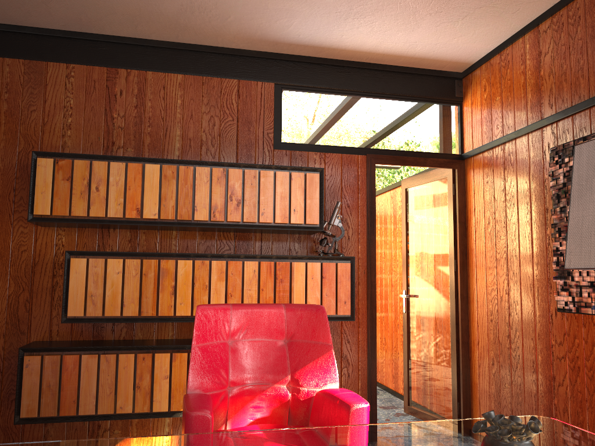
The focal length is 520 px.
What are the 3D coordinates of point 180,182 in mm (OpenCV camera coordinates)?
(-667, -235, 2951)

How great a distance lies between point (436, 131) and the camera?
372cm

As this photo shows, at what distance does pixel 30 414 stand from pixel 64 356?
33cm

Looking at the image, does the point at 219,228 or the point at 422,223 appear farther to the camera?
the point at 422,223

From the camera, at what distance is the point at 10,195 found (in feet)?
9.98

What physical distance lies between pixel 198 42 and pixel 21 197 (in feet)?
4.76

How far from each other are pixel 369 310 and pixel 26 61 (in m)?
2.66

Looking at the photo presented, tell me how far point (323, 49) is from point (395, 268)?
88.8 inches

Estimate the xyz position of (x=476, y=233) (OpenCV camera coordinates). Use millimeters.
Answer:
(1229, 74, 3534)

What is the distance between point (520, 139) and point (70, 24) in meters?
2.81

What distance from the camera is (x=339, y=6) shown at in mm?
2868

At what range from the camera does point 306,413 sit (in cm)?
212

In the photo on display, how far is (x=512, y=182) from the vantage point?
317cm

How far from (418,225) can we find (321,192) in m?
1.29

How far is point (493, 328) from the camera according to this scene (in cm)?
331

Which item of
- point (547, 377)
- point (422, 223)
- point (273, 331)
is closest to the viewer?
point (273, 331)

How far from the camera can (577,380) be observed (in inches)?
102

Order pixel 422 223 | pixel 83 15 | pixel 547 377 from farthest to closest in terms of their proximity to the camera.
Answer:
pixel 422 223 → pixel 83 15 → pixel 547 377

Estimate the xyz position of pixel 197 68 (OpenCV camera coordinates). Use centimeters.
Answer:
(-65, -101, 336)

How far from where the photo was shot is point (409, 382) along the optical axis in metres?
4.12

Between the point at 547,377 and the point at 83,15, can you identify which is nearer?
the point at 547,377

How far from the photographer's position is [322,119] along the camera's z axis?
354 centimetres

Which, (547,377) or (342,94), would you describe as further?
(342,94)
